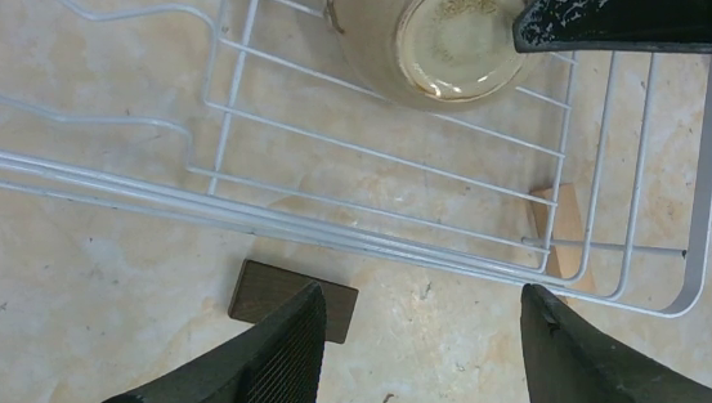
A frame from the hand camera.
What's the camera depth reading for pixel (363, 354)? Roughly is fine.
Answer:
~0.31 m
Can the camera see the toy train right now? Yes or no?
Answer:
no
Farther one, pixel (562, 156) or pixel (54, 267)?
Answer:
pixel (562, 156)
